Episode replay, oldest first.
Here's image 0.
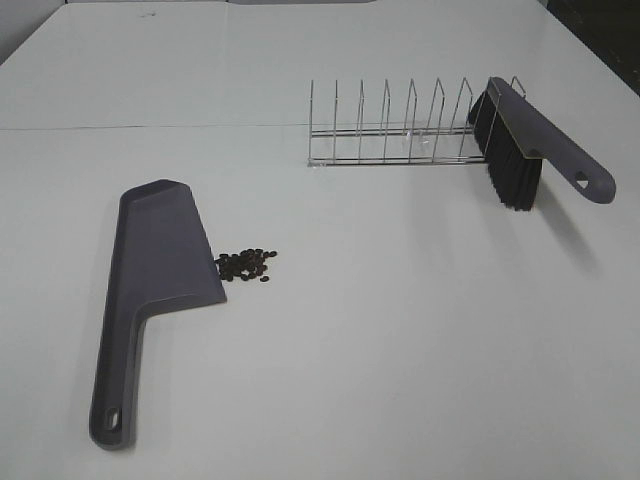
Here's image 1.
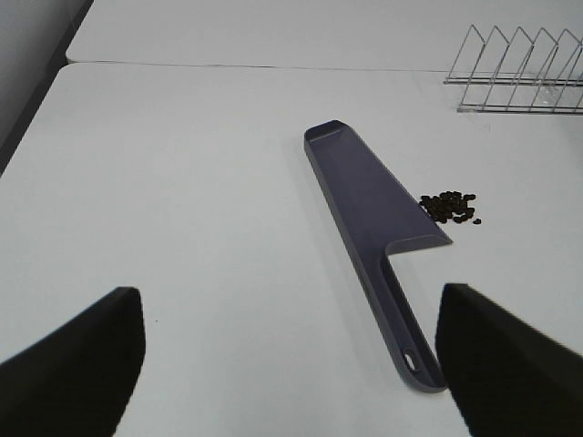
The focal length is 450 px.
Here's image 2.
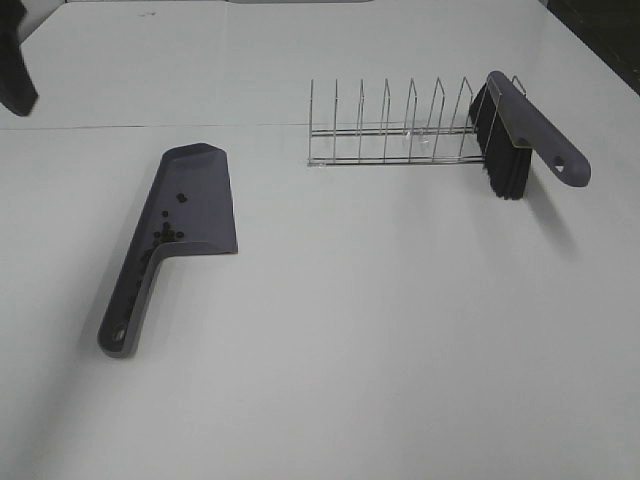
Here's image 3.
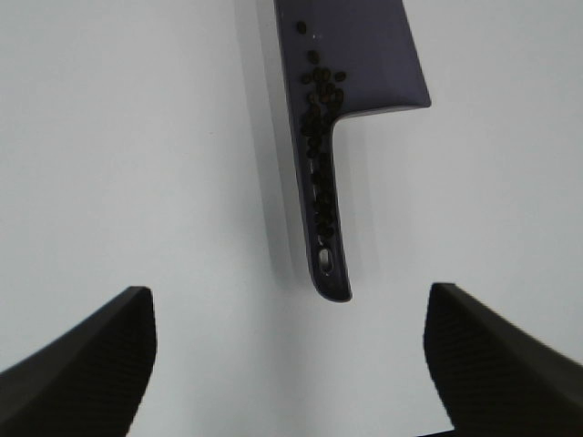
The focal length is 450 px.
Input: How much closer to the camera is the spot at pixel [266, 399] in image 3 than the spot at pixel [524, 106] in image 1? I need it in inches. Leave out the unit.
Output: 15
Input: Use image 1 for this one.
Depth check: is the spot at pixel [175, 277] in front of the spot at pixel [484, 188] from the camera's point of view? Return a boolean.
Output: True
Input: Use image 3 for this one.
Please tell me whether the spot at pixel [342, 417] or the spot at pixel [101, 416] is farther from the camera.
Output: spot at pixel [342, 417]
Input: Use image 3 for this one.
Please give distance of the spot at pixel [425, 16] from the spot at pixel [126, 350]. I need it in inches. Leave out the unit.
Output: 8
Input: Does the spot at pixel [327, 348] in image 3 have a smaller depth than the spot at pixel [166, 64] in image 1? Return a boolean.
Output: True
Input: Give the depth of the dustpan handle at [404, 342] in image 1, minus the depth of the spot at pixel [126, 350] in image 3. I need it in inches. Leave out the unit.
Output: 11
